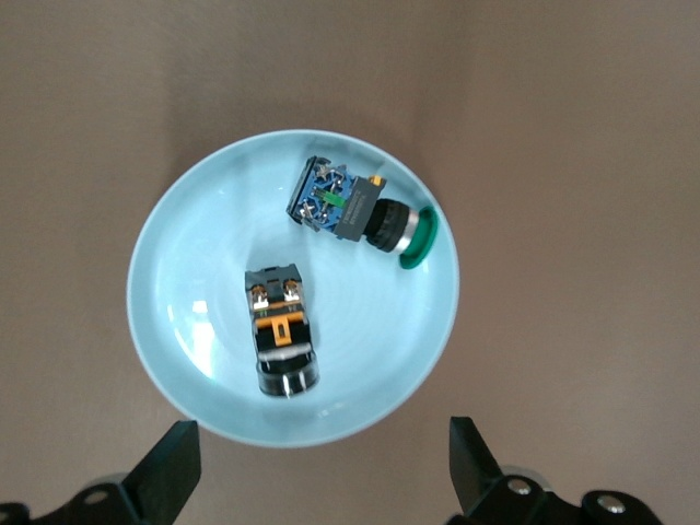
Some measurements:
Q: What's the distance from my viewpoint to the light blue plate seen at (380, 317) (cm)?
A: 27.1 cm
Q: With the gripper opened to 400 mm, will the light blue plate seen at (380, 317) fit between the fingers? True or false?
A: true
